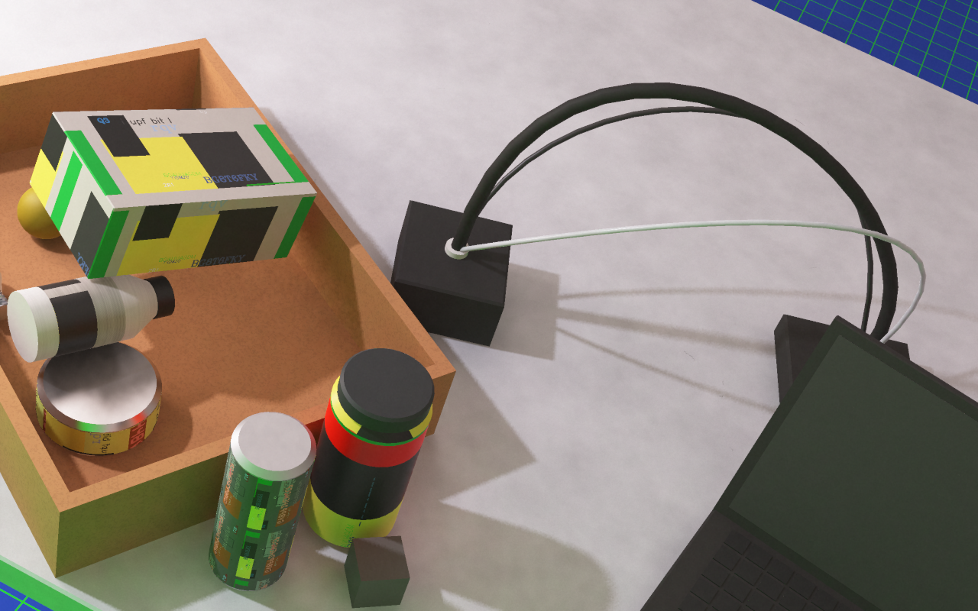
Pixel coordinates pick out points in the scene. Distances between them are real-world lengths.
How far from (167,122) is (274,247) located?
0.399ft

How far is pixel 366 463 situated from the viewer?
948 mm

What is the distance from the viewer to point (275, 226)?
1.091 meters

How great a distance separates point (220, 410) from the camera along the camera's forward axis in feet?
3.522

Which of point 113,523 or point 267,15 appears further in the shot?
point 267,15

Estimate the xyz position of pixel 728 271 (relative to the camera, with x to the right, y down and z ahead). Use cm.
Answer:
(21.7, -3.1, 132.6)

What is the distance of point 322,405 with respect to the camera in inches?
39.66

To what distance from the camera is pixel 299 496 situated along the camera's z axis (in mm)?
917

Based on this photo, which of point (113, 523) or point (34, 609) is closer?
point (113, 523)

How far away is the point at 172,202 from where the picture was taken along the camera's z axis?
1.006 m

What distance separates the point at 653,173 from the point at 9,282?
1.987 ft

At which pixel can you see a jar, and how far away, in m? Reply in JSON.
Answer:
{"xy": [368, 445], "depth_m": 0.935}

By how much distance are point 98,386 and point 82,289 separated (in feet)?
0.224

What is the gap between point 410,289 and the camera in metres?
1.147

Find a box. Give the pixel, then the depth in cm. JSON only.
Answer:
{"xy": [169, 189], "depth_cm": 101.6}

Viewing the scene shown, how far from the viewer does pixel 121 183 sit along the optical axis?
997 mm

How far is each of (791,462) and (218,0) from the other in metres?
0.720

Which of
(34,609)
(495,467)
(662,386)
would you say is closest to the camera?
(495,467)

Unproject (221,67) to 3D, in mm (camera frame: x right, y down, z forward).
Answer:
(-225, -200, 1227)
